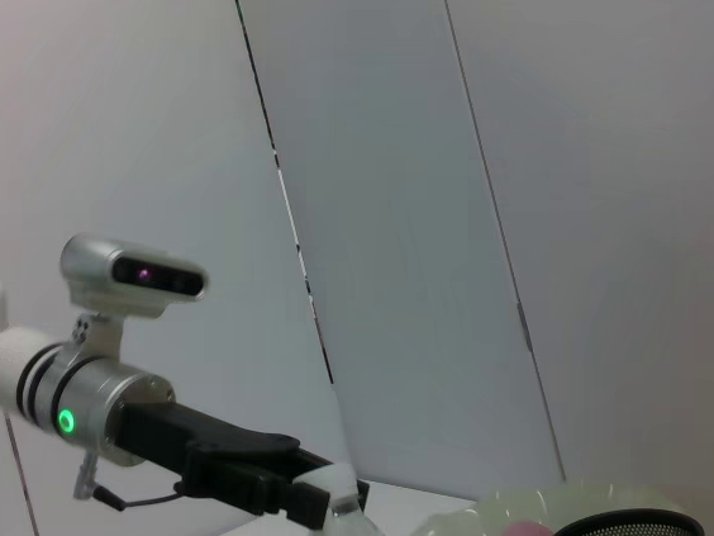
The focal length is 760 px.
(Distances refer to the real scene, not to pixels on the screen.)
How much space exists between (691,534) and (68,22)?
86.7cm

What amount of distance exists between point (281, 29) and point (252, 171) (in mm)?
189

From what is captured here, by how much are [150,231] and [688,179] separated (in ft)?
2.108

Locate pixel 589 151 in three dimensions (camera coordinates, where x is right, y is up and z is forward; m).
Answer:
(0.189, 0.095, 0.625)

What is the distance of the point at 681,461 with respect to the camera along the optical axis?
0.620 metres

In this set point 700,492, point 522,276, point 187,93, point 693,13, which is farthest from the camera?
point 187,93

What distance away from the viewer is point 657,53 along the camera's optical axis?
558 millimetres

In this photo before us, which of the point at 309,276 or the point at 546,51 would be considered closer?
the point at 546,51

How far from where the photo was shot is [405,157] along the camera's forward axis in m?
0.820

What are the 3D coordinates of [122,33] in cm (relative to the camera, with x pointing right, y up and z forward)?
(-29.6, 29.5, 97.0)

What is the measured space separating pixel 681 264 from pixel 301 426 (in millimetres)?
601

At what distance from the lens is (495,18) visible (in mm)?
675

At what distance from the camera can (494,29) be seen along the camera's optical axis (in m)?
0.680

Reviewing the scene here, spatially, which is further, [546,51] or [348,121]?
[348,121]

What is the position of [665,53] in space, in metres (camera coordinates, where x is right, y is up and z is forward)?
(0.220, 0.153, 0.553)

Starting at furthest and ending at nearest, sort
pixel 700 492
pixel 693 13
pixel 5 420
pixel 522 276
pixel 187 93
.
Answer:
pixel 187 93 → pixel 5 420 → pixel 522 276 → pixel 700 492 → pixel 693 13

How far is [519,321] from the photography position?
73.4cm

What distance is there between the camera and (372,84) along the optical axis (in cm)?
84.0

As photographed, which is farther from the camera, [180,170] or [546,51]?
[180,170]

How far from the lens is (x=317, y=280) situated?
1035mm

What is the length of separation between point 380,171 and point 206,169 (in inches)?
10.52

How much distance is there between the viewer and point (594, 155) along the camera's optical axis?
0.622m

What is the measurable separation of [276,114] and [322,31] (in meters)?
0.161
